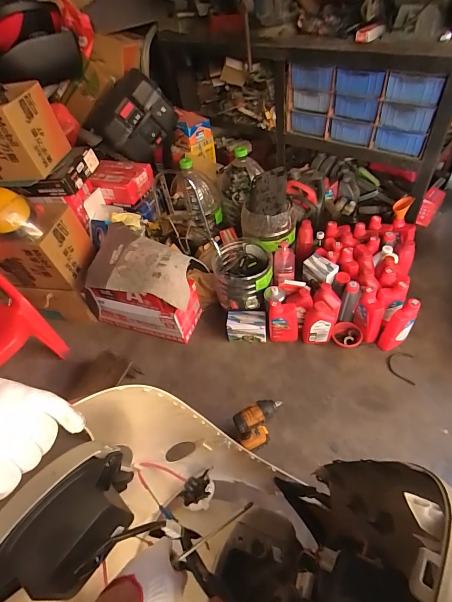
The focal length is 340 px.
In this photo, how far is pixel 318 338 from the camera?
139.5 centimetres

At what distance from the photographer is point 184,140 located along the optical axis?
1.872 metres

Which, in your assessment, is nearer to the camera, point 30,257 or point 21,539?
point 21,539

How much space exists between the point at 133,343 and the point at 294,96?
4.642ft

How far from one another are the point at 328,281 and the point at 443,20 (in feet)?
3.178

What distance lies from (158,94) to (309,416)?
163.7 cm

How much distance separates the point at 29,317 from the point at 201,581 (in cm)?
126.4

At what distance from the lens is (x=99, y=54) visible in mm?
1696

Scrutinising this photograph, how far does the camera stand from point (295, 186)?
1.744 metres

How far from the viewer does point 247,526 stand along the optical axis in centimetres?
53.1

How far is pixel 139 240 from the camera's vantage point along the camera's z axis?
154.4 centimetres

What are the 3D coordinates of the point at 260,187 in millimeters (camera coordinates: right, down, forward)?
(156, -507, 1500)

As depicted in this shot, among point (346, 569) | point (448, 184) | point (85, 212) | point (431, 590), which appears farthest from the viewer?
point (448, 184)

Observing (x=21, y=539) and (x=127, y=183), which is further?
(x=127, y=183)

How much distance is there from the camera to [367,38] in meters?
1.302

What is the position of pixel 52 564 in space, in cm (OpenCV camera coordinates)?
(-18.2, 27.6, 35.2)

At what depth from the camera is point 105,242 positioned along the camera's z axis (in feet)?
4.865

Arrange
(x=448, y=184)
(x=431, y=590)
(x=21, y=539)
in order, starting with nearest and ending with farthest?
1. (x=431, y=590)
2. (x=21, y=539)
3. (x=448, y=184)

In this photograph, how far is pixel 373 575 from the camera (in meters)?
0.299

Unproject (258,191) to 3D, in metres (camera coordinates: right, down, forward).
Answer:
(0.147, -0.490, 1.504)

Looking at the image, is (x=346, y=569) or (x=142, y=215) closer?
(x=346, y=569)

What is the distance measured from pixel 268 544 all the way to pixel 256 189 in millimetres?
1334

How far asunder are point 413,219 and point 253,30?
3.762ft
